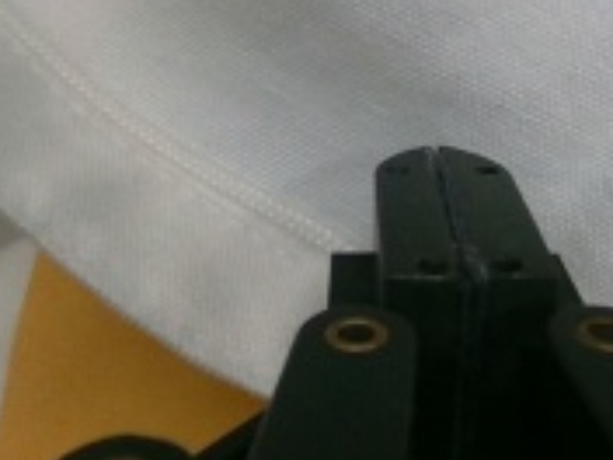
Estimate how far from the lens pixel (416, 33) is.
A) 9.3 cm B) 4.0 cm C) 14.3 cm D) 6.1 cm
A
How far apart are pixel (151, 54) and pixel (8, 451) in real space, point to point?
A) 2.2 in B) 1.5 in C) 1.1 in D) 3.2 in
A
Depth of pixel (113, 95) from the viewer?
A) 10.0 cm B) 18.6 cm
A
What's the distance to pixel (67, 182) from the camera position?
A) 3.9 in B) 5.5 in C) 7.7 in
A
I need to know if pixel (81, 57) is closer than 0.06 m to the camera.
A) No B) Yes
A
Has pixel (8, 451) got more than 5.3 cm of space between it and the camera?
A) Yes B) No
A
